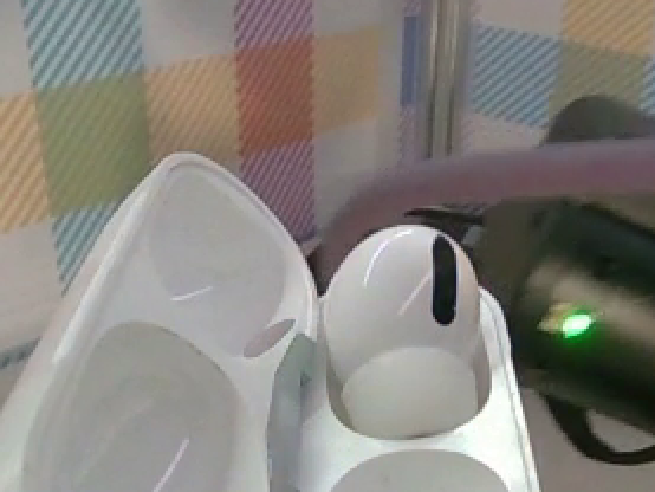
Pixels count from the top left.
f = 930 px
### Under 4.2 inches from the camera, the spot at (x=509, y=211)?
no

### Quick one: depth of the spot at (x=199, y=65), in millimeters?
roughly 718 millimeters

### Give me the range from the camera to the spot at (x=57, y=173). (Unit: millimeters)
roughly 650 millimeters

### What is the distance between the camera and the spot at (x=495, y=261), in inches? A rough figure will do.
roughly 9 inches

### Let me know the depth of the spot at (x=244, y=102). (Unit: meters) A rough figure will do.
roughly 0.76 meters

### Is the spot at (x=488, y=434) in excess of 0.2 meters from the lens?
no

